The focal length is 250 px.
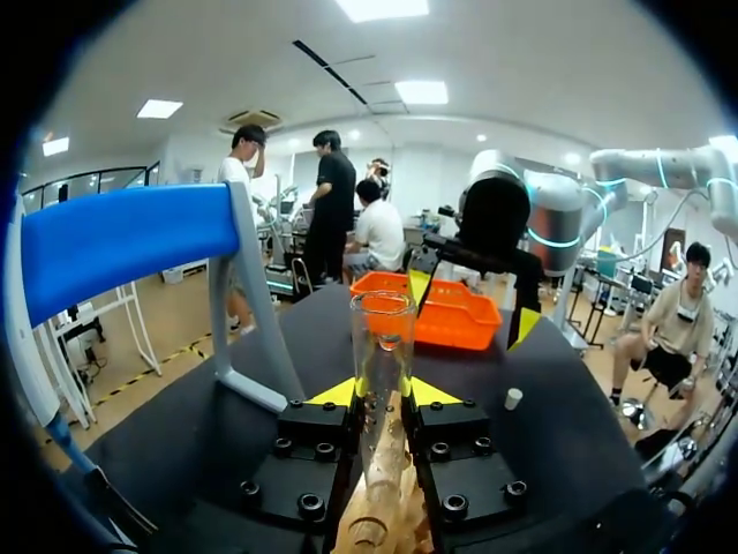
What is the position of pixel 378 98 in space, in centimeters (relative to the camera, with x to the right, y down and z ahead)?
(-3.1, -259.1, 260.1)

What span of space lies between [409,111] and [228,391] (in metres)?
3.98

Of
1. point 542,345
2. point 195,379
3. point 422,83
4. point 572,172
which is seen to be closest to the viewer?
point 195,379

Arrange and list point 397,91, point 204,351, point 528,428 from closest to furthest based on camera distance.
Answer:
point 528,428, point 204,351, point 397,91

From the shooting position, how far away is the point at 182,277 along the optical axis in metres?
3.00

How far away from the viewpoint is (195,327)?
1.78m

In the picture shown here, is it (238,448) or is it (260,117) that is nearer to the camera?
(238,448)

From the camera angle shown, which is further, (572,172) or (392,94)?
(572,172)

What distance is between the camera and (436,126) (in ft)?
10.85

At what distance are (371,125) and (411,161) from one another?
139.5cm

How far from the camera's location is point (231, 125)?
288.8 cm

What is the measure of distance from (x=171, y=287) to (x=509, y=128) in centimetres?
555.4

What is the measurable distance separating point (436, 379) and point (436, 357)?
0.207ft

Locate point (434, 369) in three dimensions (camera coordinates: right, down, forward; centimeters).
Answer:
(8.7, 13.3, 38.0)

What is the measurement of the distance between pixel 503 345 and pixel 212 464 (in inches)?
20.75

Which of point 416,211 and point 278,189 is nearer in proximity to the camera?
point 278,189

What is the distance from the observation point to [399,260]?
216.3 cm

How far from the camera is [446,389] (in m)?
0.33

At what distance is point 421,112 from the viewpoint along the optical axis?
9.783 feet

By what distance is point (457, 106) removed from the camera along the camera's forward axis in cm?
260.1

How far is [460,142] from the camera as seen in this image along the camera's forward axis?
12.921 ft

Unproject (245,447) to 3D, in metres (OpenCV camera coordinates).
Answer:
(-0.152, 0.176, 0.200)

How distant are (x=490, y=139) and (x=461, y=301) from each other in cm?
430.1
